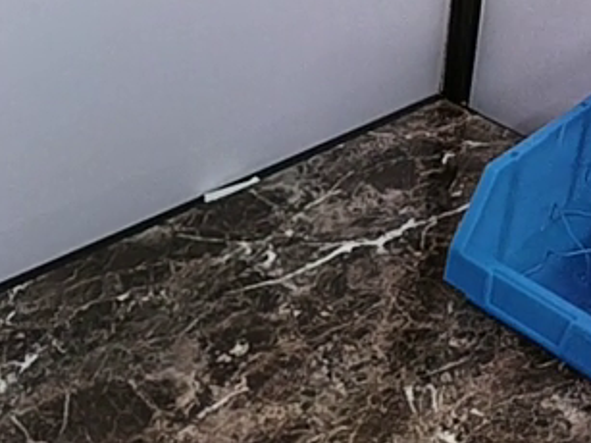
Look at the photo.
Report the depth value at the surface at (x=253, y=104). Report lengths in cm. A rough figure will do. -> 66 cm
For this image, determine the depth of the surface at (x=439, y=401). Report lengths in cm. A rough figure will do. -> 44 cm
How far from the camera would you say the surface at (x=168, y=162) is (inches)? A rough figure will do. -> 24 in
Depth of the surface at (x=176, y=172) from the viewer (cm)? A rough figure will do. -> 63 cm
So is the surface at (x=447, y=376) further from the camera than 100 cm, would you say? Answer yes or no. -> No
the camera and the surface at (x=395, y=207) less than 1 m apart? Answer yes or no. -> Yes
